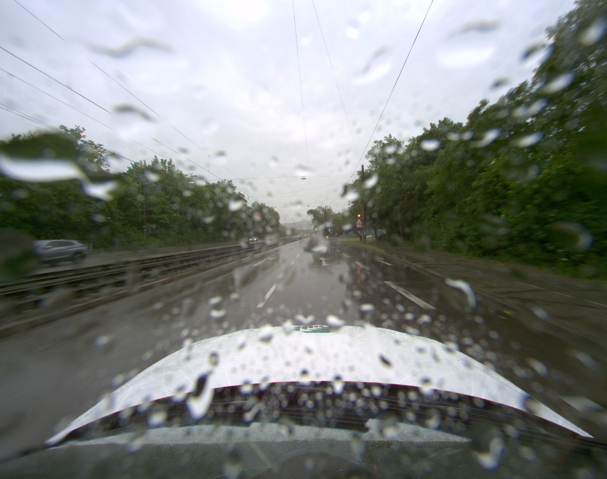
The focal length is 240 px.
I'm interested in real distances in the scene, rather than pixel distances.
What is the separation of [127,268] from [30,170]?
25.2 metres

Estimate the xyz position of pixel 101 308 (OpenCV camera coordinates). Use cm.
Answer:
(-439, 148, 548)

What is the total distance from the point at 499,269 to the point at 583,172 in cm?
388

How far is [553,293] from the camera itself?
218 inches

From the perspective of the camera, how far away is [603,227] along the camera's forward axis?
6.38m

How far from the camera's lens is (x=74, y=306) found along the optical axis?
17.4ft

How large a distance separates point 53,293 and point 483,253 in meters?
17.7

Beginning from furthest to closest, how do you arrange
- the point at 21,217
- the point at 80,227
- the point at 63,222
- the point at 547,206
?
the point at 80,227 → the point at 63,222 → the point at 21,217 → the point at 547,206

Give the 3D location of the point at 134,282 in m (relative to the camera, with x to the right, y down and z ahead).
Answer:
(-5.49, 1.37, 8.09)

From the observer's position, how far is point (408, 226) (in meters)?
28.9

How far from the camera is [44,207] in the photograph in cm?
2308

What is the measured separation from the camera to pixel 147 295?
668 cm

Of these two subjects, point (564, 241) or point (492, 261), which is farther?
point (492, 261)

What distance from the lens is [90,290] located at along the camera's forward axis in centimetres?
650

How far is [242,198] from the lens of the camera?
241ft

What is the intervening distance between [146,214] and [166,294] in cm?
4191

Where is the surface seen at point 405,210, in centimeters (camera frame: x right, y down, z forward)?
(1100, -309, 2579)

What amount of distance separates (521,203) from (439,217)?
34.8 feet

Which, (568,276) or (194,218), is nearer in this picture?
(568,276)

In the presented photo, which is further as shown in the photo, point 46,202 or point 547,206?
point 46,202

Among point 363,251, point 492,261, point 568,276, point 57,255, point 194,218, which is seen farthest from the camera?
point 194,218

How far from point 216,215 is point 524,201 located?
207ft

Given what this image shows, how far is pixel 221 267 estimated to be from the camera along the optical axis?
12.0m
